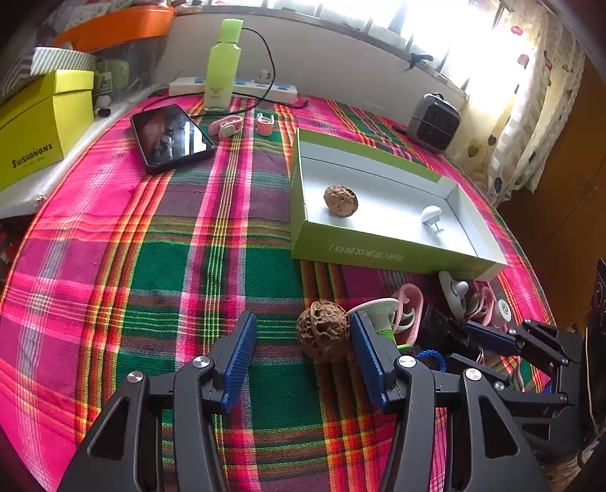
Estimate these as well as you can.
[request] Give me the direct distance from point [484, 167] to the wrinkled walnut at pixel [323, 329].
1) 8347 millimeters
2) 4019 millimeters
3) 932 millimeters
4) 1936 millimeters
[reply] 3
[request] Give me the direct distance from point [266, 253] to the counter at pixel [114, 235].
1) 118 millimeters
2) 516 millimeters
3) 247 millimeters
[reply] 1
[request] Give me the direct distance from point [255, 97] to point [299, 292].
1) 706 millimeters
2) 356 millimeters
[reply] 2
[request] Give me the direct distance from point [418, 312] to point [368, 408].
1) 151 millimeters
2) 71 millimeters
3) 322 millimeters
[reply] 2
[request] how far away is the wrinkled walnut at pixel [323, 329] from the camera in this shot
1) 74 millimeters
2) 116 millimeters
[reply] 2
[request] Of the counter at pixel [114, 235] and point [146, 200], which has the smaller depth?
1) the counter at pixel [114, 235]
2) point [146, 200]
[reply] 1
